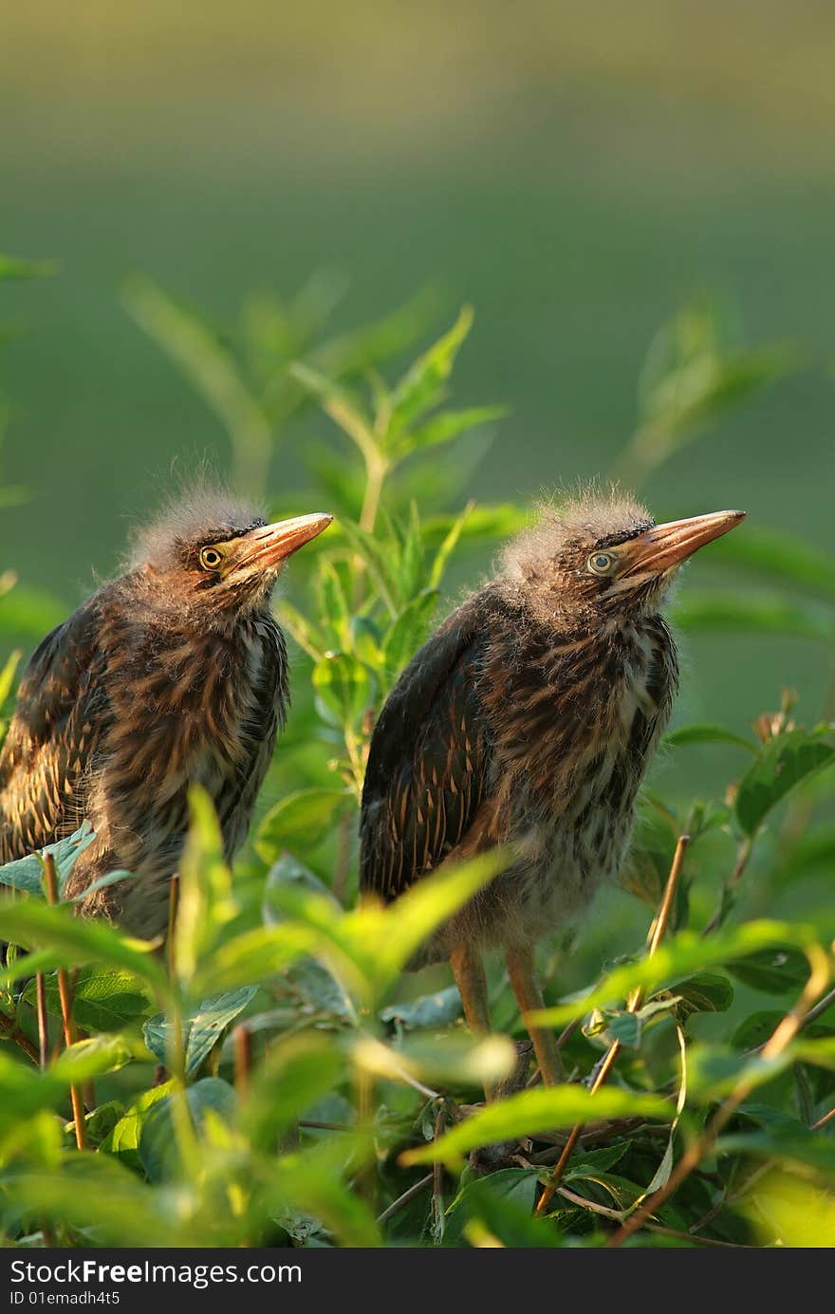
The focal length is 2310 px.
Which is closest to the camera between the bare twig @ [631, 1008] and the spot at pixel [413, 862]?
The bare twig @ [631, 1008].
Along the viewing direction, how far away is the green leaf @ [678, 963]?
About 0.570 m.
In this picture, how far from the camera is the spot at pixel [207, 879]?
About 0.592 m.
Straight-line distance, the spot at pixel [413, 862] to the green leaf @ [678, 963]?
About 0.378 m.
